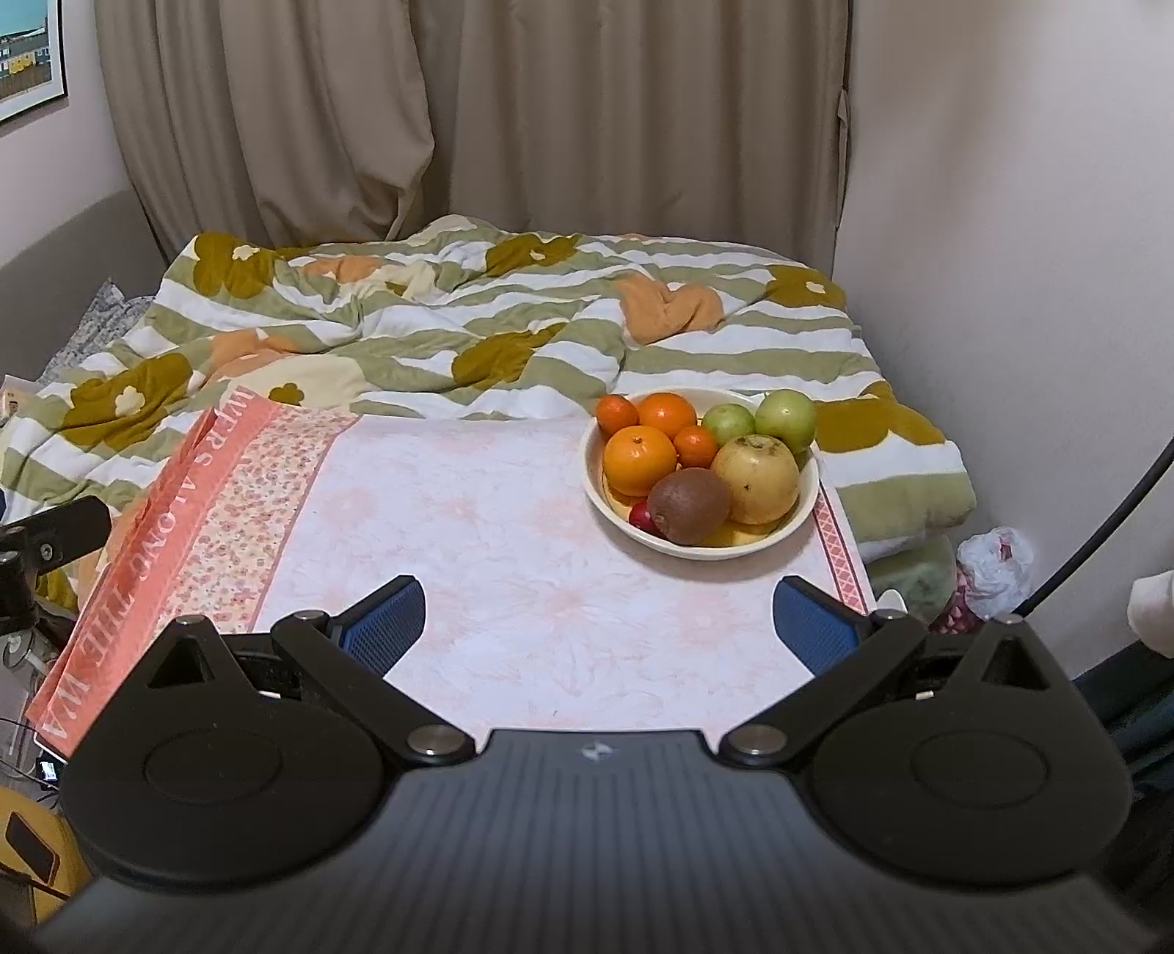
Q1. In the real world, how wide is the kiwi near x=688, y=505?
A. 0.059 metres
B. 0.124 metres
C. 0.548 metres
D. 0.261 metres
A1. A.

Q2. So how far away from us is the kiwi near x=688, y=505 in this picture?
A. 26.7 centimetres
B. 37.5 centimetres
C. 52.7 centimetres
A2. B.

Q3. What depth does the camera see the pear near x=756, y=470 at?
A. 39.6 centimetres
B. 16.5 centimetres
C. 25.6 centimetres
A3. A.

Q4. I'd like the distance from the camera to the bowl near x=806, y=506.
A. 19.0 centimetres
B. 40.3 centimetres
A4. B.

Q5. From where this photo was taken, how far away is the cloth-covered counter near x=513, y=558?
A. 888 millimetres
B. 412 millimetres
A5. B.

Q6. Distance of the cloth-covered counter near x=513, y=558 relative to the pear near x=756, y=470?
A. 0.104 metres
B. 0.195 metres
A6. B.

